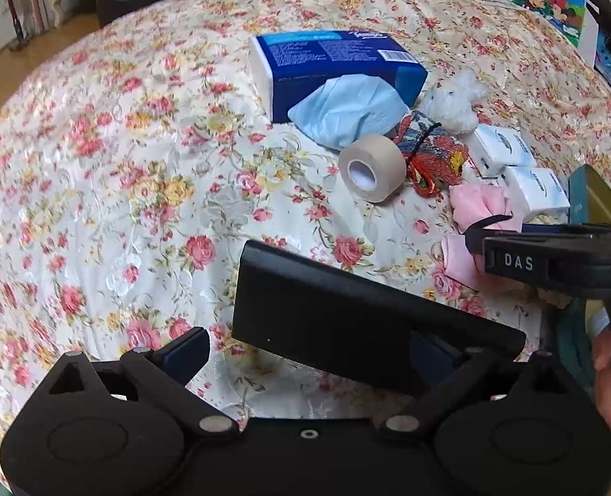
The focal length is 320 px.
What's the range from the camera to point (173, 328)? About 19.1 cm.
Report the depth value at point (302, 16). About 39.6 cm.
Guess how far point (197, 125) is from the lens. About 26.3 cm.
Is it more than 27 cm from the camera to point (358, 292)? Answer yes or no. No.
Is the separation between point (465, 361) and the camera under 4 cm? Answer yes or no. No.
